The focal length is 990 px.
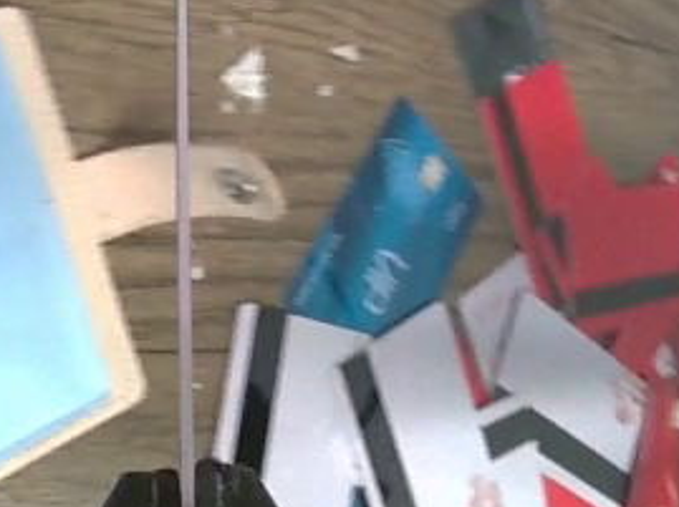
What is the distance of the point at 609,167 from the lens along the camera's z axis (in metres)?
0.413

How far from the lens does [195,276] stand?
0.884 feet

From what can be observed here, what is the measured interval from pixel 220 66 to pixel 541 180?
15.0 centimetres

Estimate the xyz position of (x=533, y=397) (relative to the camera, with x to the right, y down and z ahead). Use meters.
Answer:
(0.067, 0.050, 0.369)

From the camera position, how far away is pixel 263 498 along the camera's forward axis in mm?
86

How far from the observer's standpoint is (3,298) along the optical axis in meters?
0.222

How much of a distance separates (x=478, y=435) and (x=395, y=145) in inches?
3.99

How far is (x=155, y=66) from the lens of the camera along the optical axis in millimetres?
260

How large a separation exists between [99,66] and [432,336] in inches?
5.69

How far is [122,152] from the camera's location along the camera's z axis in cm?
25.2

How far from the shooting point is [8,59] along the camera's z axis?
0.733 ft

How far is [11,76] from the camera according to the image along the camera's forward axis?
0.732 ft

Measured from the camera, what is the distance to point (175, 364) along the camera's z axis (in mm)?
264

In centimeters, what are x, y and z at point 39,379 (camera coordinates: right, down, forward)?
(-7.1, 3.0, 22.9)

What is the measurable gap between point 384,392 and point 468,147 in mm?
92

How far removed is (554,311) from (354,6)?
14.0cm

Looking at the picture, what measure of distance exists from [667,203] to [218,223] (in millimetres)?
239

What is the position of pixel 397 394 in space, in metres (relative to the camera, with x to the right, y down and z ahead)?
(0.017, 0.044, 0.321)

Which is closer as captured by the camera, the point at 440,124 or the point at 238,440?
the point at 238,440
